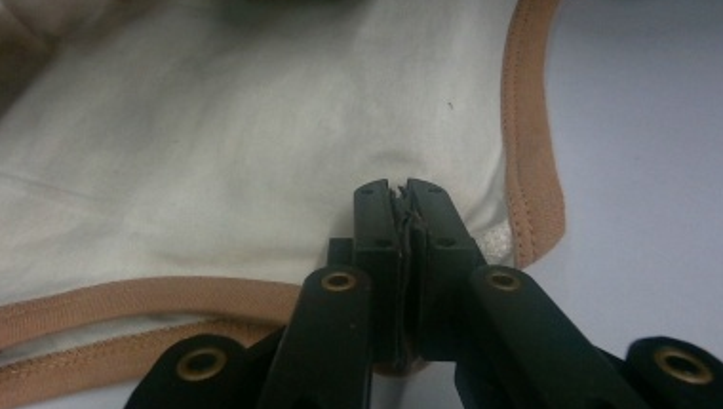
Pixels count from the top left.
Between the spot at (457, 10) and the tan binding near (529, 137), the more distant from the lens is the spot at (457, 10).
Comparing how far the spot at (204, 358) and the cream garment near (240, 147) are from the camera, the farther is the cream garment near (240, 147).
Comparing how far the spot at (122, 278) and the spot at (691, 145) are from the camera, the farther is the spot at (691, 145).
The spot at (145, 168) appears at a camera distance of 0.110m.
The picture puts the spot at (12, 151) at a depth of 0.127m.
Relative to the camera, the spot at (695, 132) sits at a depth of 0.119m.
